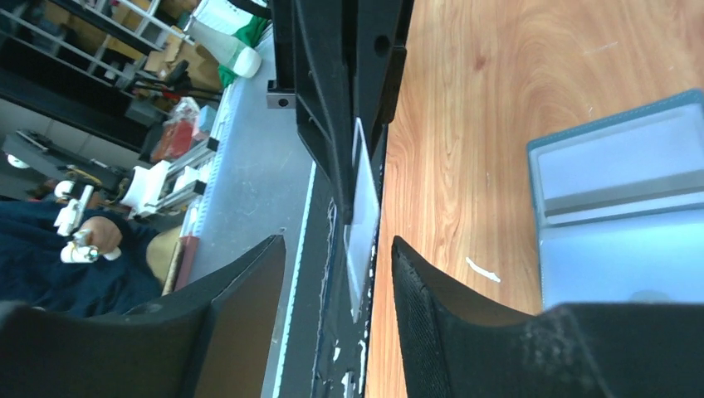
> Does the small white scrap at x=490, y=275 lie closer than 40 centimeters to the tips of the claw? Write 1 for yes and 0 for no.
1
